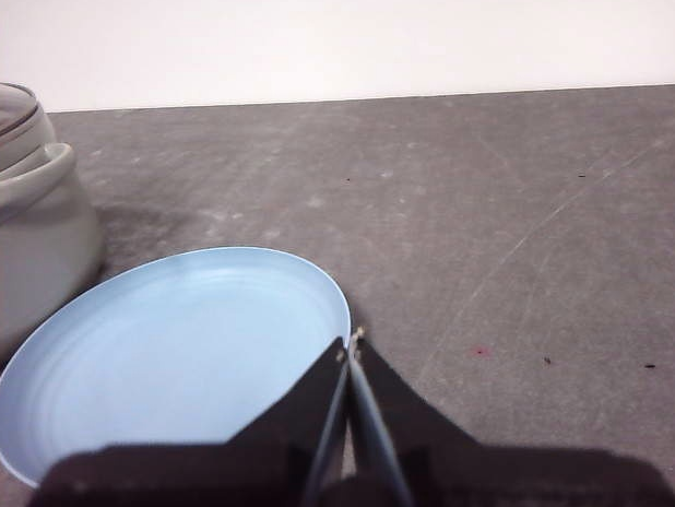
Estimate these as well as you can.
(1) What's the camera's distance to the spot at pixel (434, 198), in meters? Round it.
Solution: 0.46
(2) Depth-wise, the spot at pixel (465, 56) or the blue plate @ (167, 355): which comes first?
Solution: blue plate @ (167, 355)
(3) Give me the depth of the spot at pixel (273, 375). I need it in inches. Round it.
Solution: 11
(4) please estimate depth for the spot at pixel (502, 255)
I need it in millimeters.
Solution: 367
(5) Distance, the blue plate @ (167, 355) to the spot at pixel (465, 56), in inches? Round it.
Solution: 23
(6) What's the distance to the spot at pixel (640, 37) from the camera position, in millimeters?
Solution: 623
